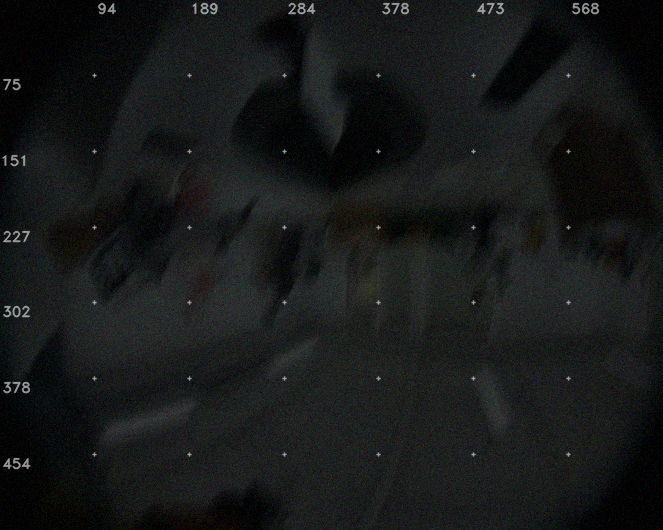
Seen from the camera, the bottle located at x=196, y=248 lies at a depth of 0.16 m.
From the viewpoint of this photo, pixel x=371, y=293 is 3.75 m away.
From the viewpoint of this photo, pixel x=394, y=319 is 3.35 m away.
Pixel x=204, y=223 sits 0.14 m from the camera.
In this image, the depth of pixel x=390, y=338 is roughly 3.33 m.
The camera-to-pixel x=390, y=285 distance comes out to 3.44 m.
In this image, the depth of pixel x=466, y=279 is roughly 2.60 m.
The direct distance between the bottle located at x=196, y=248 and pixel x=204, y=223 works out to 0.04 m.
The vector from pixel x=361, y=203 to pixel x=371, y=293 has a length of 2.25 m.
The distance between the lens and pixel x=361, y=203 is 2.31 m.
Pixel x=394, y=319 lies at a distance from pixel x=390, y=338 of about 0.46 m.
